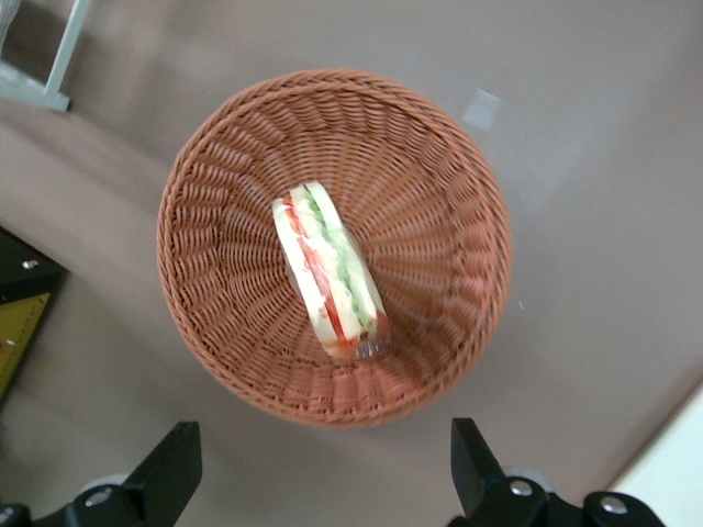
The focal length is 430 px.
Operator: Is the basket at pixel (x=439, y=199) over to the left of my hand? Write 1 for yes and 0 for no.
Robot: 0
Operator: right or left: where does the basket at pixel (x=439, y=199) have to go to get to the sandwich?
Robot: left
